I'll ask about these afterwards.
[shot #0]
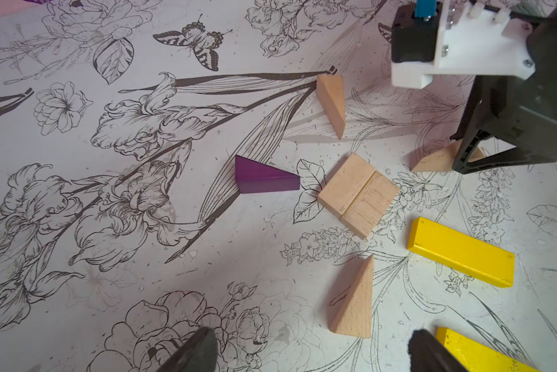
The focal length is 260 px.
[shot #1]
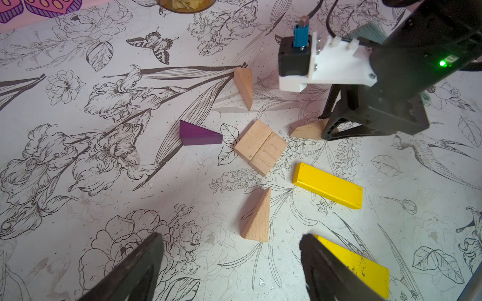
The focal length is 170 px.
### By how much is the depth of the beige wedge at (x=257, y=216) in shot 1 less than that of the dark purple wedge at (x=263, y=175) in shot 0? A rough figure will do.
4 centimetres

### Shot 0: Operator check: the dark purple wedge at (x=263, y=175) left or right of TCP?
Left

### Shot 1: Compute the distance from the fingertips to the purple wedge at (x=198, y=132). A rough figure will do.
About 16 centimetres

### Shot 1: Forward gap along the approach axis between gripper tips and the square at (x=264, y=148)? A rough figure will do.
About 16 centimetres

